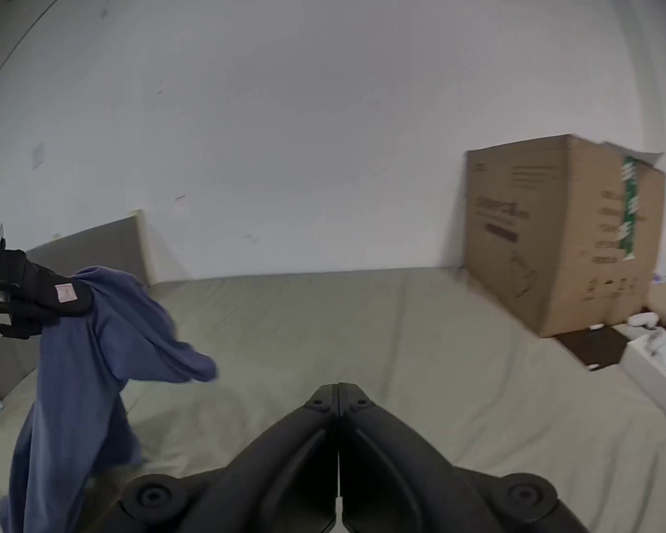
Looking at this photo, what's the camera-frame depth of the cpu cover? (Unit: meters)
I can't tell, because I don't see any cpu cover.
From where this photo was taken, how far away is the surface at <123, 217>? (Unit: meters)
1.110 meters
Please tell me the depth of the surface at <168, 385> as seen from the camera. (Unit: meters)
0.468 meters
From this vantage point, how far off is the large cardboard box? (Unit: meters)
0.457 meters
